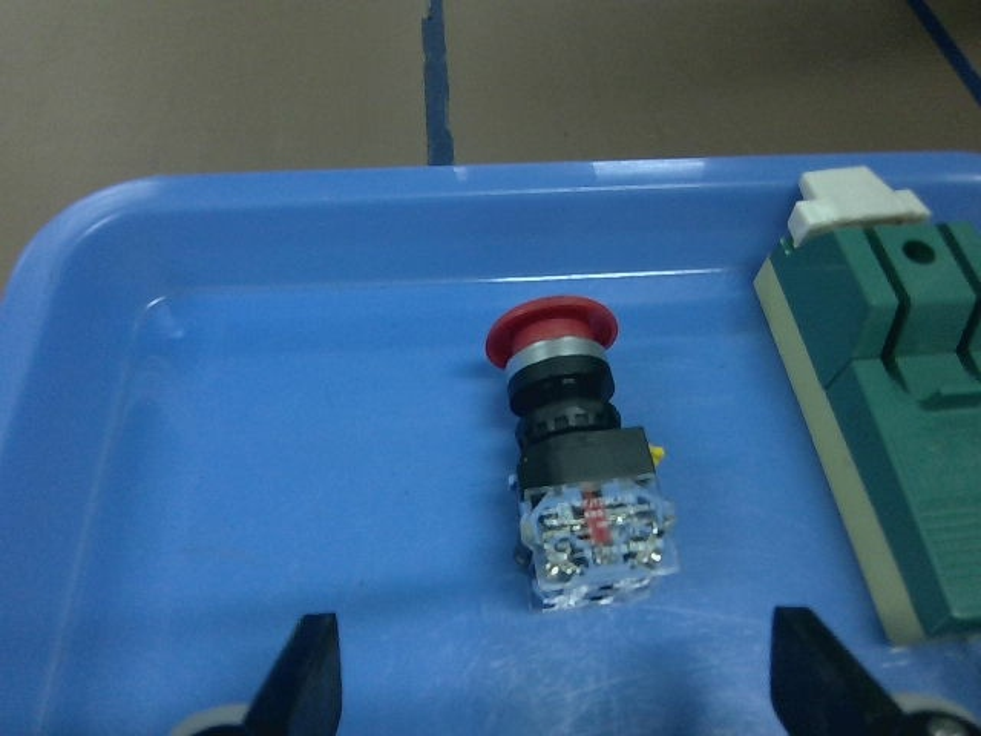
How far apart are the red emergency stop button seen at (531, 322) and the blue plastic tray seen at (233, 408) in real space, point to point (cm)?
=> 9
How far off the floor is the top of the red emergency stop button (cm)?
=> 4
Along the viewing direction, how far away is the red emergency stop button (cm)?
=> 19
